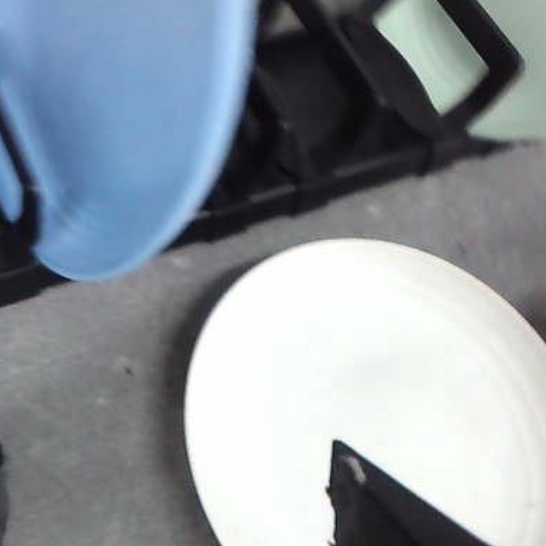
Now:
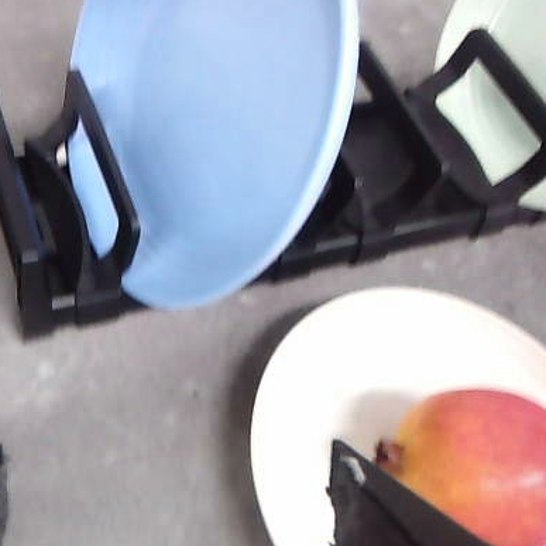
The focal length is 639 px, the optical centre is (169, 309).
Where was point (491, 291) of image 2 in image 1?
[442, 232]
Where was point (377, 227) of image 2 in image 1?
[316, 172]
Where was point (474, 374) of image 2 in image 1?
[424, 324]
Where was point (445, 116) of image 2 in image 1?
[387, 40]
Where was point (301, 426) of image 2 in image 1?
[241, 396]
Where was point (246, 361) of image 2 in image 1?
[180, 331]
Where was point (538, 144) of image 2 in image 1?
[486, 67]
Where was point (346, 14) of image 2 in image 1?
out of view
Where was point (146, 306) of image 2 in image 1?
[65, 278]
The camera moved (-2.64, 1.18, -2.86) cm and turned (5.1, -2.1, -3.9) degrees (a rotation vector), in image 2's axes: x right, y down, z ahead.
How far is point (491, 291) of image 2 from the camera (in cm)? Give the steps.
Match in image 1: (442, 232)
Lens distortion: small
Corrected for the turn = (442, 232) rotated by (-5.1, 2.1, 3.9) degrees = (471, 308)
Disparity in x = 471 - 491 = -20 px
Pixels from centre = 471 - 169 = 302 px
Depth = (focal length * move right - pixels from centre * move ahead) / disparity = (639 * (-2.64) - 302 * (-2.86)) / (-20) = (-1686.96 - (-863.72)) / (-20) = -823.24 / (-20) = 41.2 cm
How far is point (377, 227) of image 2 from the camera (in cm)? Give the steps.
Match in image 1: (316, 172)
Lens distortion: small
Corrected for the turn = (316, 172) rotated by (-5.1, 2.1, 3.9) degrees = (346, 240)
Disparity in x = 346 - 377 = -31 px
Pixels from centre = 346 - 169 = 177 px
Depth = (focal length * move right - pixels from centre * move ahead) / disparity = (639 * (-2.64) - 177 * (-2.86)) / (-31) = (-1686.96 - (-506.22)) / (-31) = -1180.74 / (-31) = 38.1 cm
